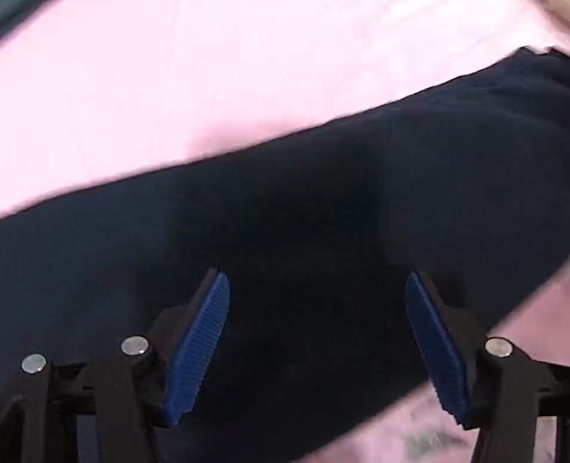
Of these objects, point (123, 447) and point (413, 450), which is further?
point (413, 450)

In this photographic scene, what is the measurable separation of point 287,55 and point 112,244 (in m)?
0.160

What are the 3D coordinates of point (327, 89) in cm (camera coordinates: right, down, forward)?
(2.6, -8.6, 21.0)

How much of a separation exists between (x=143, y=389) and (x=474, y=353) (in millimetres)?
72

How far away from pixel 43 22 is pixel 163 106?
0.592 feet

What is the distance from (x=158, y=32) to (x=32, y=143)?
0.121m

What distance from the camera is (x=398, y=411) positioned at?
14.2 cm

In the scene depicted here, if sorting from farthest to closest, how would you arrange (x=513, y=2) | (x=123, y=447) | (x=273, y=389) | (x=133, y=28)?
(x=513, y=2) > (x=133, y=28) > (x=273, y=389) > (x=123, y=447)

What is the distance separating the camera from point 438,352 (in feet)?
0.265

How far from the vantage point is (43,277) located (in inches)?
5.86

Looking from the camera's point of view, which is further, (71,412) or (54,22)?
(54,22)

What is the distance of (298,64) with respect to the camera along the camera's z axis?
0.217 meters

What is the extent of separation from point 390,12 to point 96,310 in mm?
281

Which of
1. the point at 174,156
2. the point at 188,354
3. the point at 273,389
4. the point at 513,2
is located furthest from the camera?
the point at 513,2

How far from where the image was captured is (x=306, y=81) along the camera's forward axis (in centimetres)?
21.2

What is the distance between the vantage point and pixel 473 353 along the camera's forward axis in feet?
0.235

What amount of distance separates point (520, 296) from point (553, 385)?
0.103 m

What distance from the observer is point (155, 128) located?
0.658 feet

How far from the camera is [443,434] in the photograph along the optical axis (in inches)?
5.34

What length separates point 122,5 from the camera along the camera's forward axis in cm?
23.8

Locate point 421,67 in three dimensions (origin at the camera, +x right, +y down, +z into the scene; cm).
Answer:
(9.3, -11.1, 21.9)

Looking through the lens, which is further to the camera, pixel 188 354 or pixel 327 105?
pixel 327 105

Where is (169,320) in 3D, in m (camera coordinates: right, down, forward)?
(-0.030, 0.024, 0.090)
